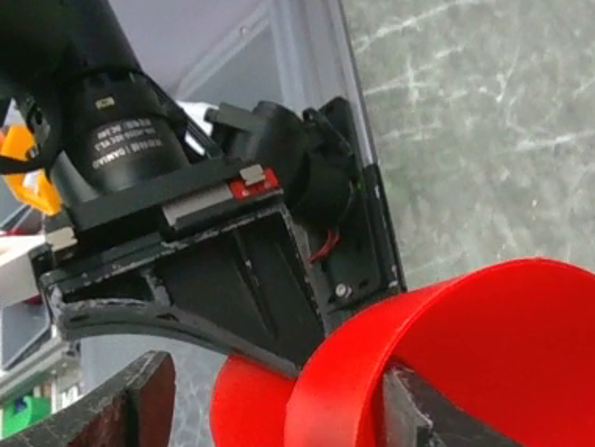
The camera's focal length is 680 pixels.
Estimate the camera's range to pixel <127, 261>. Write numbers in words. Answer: Twenty-six centimetres.
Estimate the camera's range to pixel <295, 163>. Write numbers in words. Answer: Fifty-two centimetres.
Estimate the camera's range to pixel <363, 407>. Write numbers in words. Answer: Fourteen centimetres.
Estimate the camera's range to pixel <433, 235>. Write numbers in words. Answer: Fifty-three centimetres.
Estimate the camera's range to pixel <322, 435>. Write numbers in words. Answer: Fifteen centimetres.
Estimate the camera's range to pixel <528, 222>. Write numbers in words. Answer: Forty-seven centimetres.
